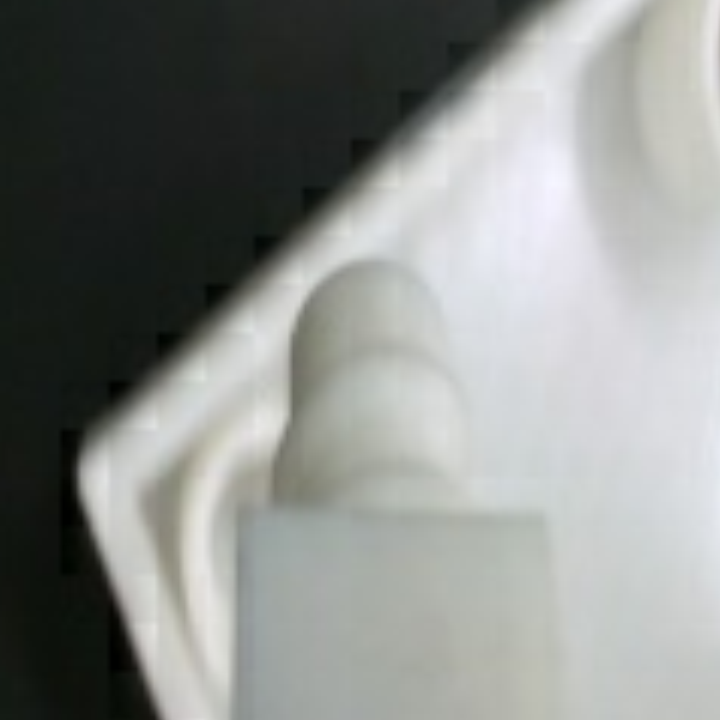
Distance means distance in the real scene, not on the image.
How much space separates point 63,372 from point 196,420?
0.035 meters

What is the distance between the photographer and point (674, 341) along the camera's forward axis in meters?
0.221

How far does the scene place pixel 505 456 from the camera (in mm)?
212

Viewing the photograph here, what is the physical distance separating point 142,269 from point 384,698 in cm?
12.8

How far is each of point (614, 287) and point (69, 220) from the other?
11.8 cm

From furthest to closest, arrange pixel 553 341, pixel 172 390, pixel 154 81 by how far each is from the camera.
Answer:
1. pixel 553 341
2. pixel 154 81
3. pixel 172 390

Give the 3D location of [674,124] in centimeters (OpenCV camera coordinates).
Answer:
(6.7, -2.8, 20.8)

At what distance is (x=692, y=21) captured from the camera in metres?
0.199

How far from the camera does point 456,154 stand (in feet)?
0.614

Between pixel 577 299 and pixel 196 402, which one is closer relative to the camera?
pixel 196 402

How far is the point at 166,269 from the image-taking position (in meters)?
0.194

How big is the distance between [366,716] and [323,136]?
13.3 cm

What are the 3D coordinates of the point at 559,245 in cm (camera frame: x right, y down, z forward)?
(4.4, -1.4, 21.4)

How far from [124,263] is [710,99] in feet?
0.394

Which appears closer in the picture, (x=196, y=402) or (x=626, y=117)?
(x=196, y=402)

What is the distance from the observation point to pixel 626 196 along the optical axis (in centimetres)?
21.7

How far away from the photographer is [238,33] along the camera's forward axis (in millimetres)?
197

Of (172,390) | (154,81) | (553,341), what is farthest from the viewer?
(553,341)

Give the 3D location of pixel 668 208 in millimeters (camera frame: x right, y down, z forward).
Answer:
(70, -19, 220)

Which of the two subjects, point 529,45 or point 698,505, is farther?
point 698,505

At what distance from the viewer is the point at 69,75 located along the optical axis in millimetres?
190

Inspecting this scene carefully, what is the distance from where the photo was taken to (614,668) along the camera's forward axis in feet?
0.717
